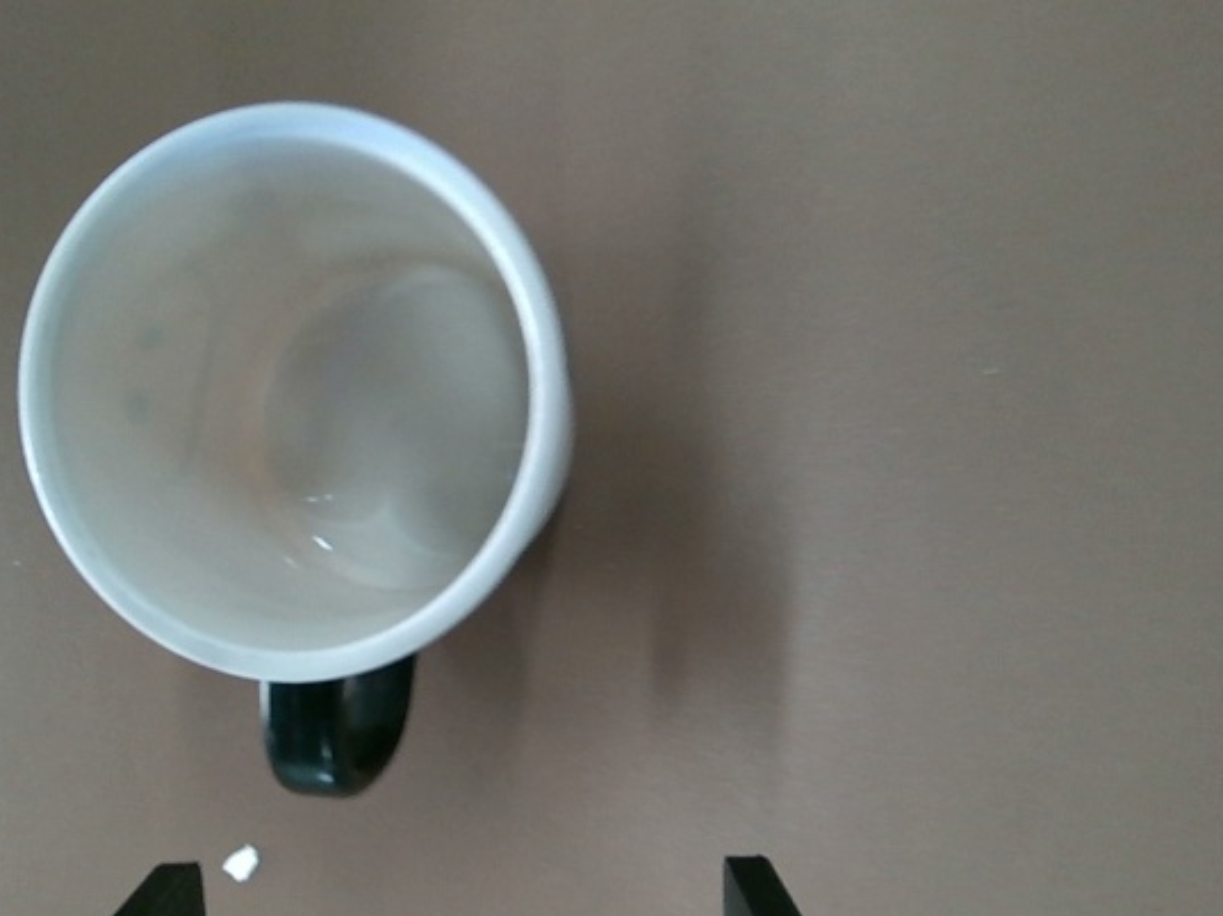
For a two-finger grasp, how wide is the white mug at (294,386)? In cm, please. About 9.6 centimetres, judging by the image.
